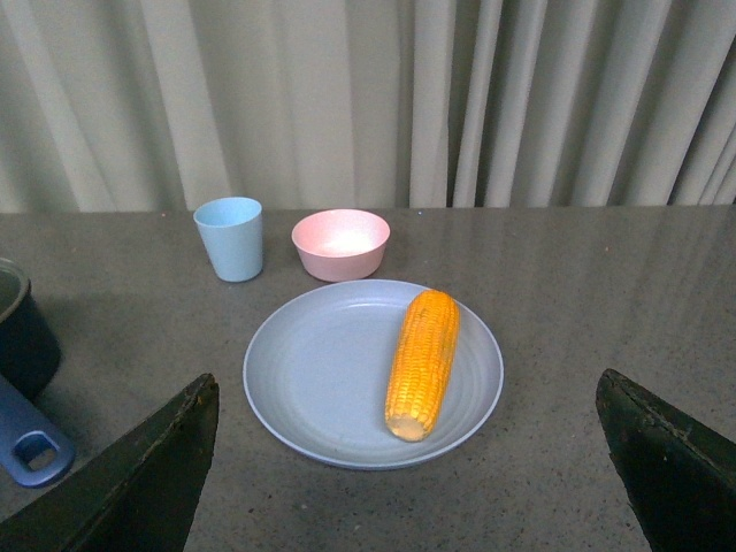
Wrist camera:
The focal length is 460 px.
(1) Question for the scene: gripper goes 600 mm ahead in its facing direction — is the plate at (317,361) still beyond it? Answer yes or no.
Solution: no
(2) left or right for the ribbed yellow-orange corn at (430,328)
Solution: right
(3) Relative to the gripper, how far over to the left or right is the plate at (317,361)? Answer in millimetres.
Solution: left 56 mm
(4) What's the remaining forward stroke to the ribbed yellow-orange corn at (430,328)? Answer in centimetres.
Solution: 25.0 cm
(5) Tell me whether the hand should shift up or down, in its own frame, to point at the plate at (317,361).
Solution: down
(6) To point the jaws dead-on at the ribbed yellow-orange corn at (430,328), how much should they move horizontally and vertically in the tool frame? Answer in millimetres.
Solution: right 45 mm / down 166 mm
